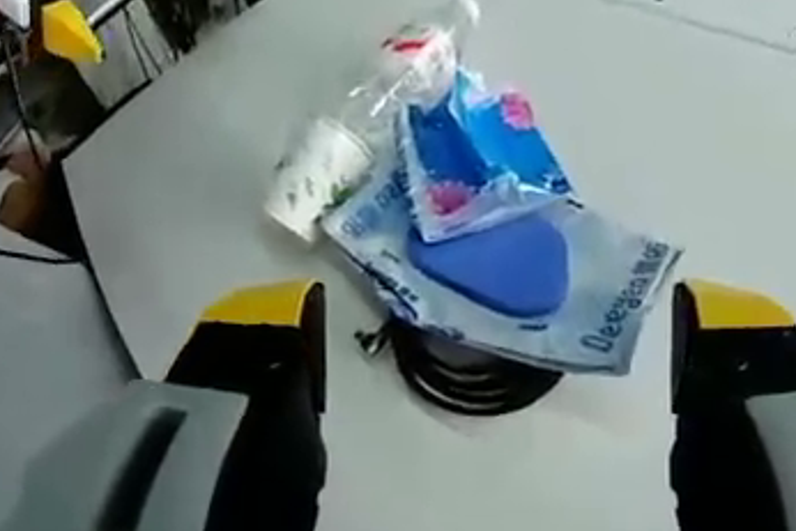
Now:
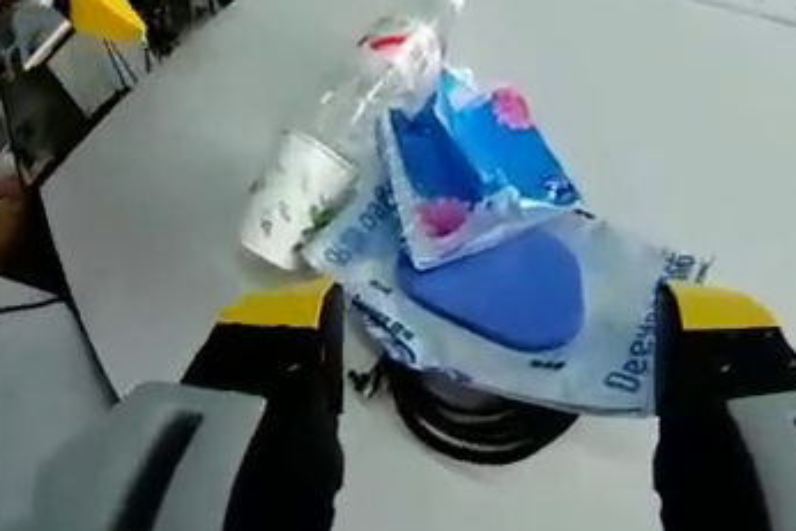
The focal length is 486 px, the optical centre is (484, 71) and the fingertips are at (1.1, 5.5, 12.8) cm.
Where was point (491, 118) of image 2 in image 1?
[497, 119]
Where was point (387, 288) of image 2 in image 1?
[397, 258]
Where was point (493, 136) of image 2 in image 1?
[499, 134]
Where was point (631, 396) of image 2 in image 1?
[603, 355]
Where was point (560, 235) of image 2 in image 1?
[553, 220]
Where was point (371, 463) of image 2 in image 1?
[370, 418]
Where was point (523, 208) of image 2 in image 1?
[521, 191]
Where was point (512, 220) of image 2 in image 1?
[511, 204]
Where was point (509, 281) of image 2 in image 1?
[505, 256]
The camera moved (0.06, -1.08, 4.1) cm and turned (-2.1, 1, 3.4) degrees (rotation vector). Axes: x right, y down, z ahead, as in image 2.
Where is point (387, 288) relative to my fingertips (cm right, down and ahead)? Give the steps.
Same point in image 1: (397, 258)
Lens distortion: too large to triangulate
Depth by eye ≈ 24.8 cm
Right of the camera ≈ -5.4 cm
Down from the camera ≈ 12.1 cm
Offset = (right, down, depth) - fingertips = (-5.4, 12.1, 24.8) - (1.1, 5.5, 12.8) = (-6.5, 6.6, 12.0) cm
Between the fingers? no
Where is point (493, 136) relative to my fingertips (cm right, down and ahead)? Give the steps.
Same point in image 1: (499, 134)
Lens distortion: small
With the camera's turn undone = (499, 134) rotated by (2.1, -1, -3.4) degrees = (494, 115)
Disparity in y = 115 - 136 = -21 px
Pixels from centre = 115 - 71 = 44 px
Depth = (focal length * move down - pixels from centre * move ahead) / disparity = (486 * (-1.08) - 44 * 4.1) / (-21) = (-524.88 - 180.4) / (-21) = -705.28 / (-21) = 33.6 cm
Right of the camera = (x - centre x) * depth / focal length = (493 - 484) * 33.6 / 486 = 0.6 cm
Down from the camera = (y - centre y) * depth / focal length = (136 - 71) * 33.6 / 486 = 4.5 cm
Offset = (right, down, depth) - fingertips = (0.6, 4.5, 33.6) - (1.1, 5.5, 12.8) = (-0.5, -1.0, 20.8) cm
Between the fingers? no
